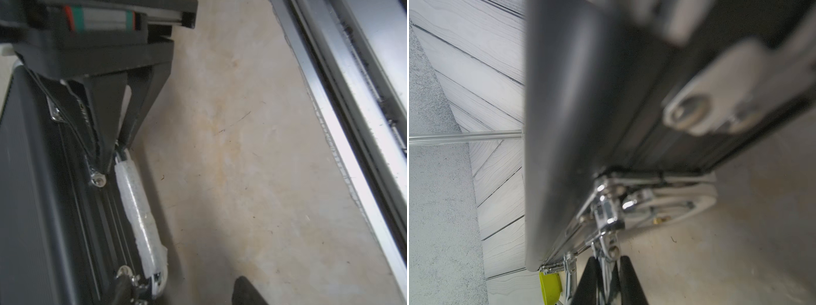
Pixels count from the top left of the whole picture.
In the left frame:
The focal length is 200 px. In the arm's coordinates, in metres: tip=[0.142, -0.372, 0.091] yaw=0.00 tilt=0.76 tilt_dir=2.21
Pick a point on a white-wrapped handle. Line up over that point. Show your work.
White-wrapped handle: pixel (140, 215)
Where the gripper would land: (223, 245)
Offset right in the picture ≈ -0.037 m
Offset up in the picture ≈ 0.027 m
Picture right, in the arm's axes = (cos(yaw), sin(yaw)) = (cos(0.00), sin(0.00)) = (1.000, 0.000)
Picture up, in the arm's axes = (-sin(yaw), cos(yaw)) = (0.000, 1.000)
Move = offset right · picture right + offset up · picture up = -0.037 · (1.000, 0.000) + 0.027 · (0.000, 1.000) = (-0.037, 0.027) m
New position = tip + move = (0.142, -0.372) + (-0.037, 0.027) = (0.105, -0.345) m
Distance to move = √((-0.037)² + 0.027²) = 0.046 m
Lined up to begin with (within 0.02 m)? 0.046 ≥ 0.02, so no
